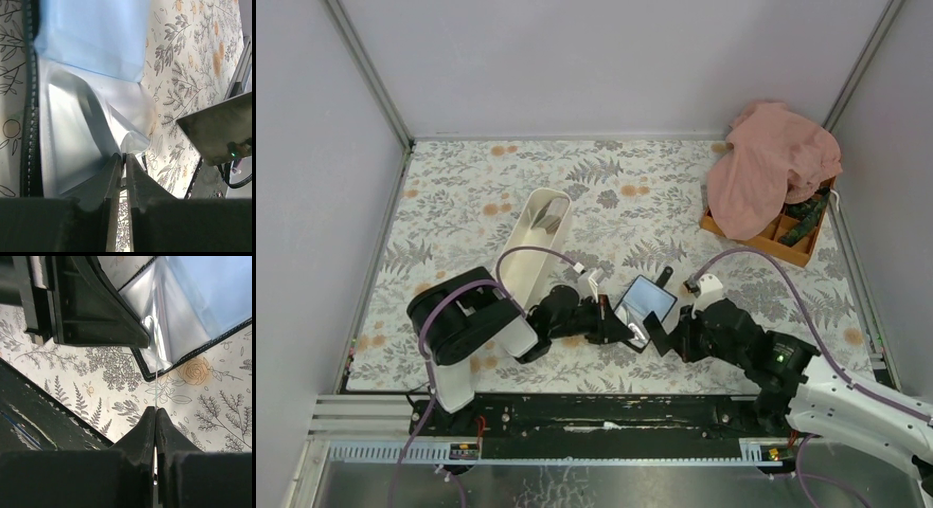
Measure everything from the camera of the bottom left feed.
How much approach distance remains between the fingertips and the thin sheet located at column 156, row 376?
3.0 inches
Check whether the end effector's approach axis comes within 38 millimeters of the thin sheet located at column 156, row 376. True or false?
false
